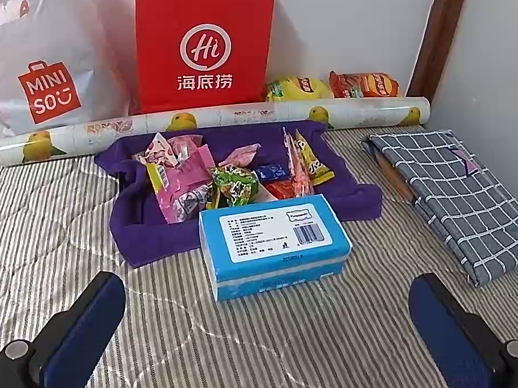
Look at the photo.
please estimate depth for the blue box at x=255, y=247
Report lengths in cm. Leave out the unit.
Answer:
35.8
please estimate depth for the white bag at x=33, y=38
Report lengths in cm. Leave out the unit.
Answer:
39.2
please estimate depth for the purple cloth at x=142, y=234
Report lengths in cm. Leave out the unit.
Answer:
38.2
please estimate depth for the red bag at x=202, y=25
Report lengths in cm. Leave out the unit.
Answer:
51.3
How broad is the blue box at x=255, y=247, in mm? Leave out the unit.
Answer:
99
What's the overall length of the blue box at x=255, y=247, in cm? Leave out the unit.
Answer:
16.0
